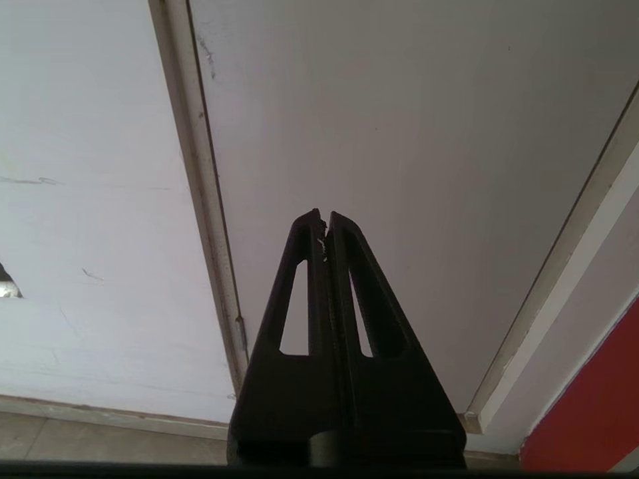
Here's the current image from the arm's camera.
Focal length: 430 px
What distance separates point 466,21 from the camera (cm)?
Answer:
47.4 cm.
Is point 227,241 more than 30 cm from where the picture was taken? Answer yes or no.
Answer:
Yes.
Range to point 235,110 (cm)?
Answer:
56.0 cm.
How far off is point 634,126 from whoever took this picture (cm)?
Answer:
54.1 cm.
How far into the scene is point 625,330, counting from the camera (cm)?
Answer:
68.8 cm.
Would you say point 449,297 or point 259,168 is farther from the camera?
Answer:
Point 449,297.
